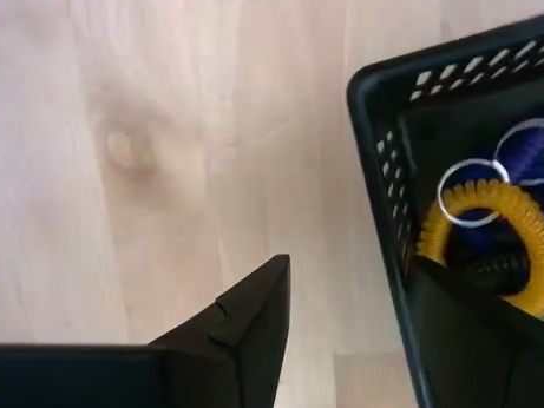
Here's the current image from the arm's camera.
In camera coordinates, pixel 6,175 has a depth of 188 mm.
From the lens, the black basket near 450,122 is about 164 mm away.
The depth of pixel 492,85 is 155 mm.
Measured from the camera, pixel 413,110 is 163 mm away.
